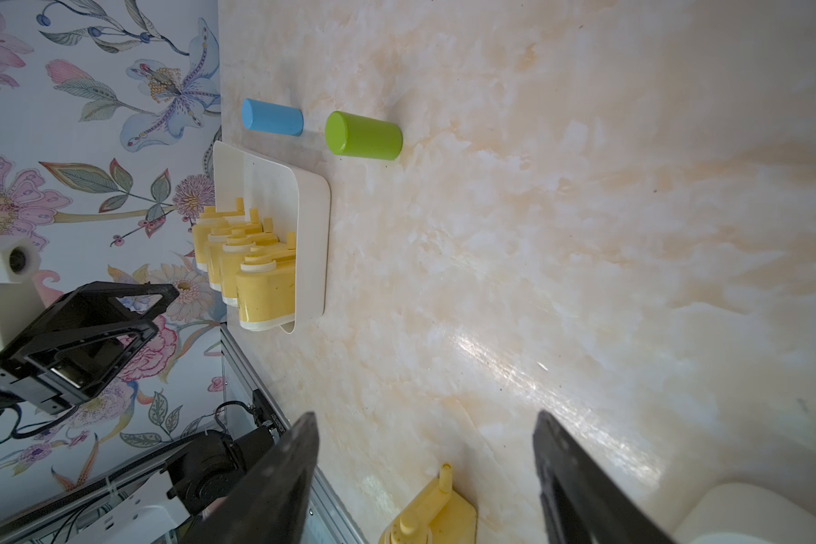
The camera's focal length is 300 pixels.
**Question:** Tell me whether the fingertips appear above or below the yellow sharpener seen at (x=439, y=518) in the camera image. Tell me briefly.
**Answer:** In the camera image, the fingertips are above the yellow sharpener seen at (x=439, y=518).

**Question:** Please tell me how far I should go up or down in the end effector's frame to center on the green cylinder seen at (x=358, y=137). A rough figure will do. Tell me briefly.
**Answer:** Approximately 64 mm up.

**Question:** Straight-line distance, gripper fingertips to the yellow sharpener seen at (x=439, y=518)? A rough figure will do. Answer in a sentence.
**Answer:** I estimate 202 mm.

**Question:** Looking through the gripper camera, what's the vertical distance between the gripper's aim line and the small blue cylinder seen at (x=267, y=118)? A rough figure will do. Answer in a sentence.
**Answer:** It's 70 mm up.

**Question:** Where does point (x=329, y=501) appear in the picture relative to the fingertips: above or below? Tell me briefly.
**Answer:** In the picture, point (x=329, y=501) is below the fingertips.

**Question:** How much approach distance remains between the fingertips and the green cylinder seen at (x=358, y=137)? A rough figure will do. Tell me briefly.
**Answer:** Something like 179 mm.

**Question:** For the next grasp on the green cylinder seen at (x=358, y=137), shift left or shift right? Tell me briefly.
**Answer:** Left, as far as I can tell.

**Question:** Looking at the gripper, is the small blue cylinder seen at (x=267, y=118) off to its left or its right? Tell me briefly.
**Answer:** The small blue cylinder seen at (x=267, y=118)? left.

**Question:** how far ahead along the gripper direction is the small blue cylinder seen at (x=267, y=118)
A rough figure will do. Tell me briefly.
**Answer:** About 296 mm.

